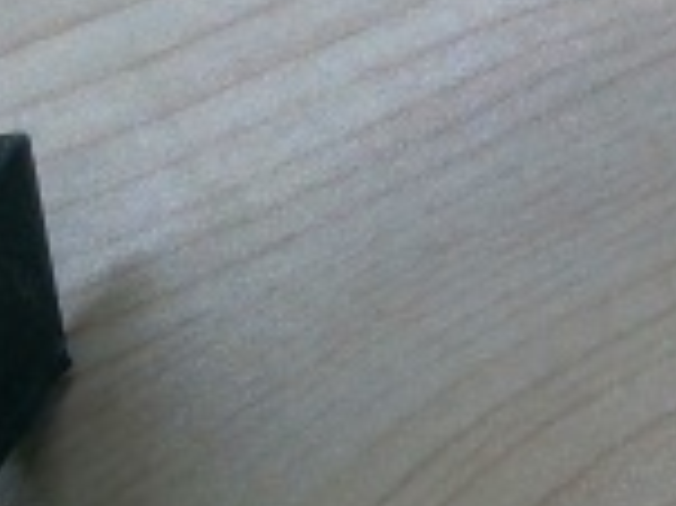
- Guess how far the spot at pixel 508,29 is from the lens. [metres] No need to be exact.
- About 0.11 metres
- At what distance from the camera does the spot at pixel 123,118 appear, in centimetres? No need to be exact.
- About 11 centimetres
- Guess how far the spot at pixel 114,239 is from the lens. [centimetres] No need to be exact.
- About 11 centimetres
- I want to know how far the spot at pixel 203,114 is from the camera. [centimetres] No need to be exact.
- About 11 centimetres
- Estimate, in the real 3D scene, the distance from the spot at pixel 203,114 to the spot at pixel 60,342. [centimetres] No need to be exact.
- About 3 centimetres
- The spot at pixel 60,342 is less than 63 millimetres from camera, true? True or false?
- False
